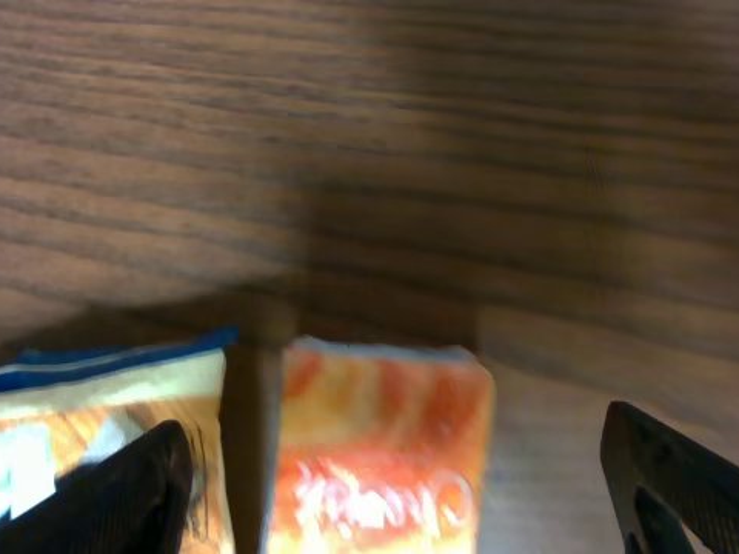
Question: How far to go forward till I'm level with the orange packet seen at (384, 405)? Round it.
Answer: 0.02 m.

